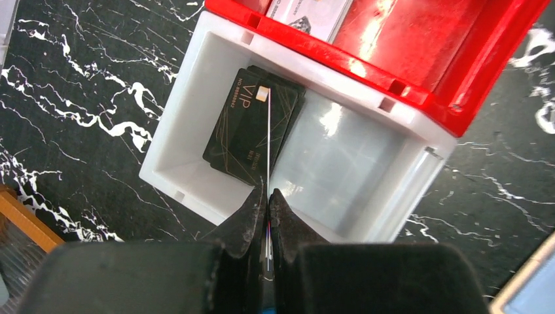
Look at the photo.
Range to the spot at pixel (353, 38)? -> 22.1 centimetres.
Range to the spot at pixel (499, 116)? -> 20.5 centimetres.
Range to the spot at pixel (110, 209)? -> 30.7 centimetres.
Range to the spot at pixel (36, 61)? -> 30.9 centimetres.
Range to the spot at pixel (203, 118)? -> 21.6 centimetres.
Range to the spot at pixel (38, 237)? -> 30.6 centimetres.
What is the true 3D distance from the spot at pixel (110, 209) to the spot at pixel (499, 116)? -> 36.8 centimetres.
